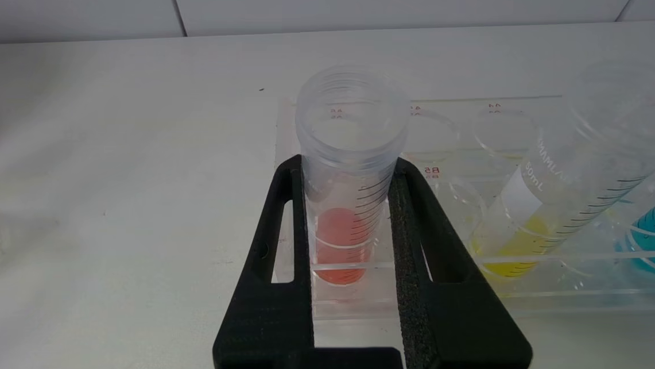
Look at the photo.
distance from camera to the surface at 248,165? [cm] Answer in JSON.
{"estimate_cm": 25.1}
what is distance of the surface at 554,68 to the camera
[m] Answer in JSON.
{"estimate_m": 0.313}
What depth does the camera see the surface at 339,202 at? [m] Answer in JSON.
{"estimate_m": 0.118}
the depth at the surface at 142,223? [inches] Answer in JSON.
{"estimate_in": 8.8}
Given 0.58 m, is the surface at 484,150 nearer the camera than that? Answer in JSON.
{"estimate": true}
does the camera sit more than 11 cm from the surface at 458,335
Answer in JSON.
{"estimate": false}
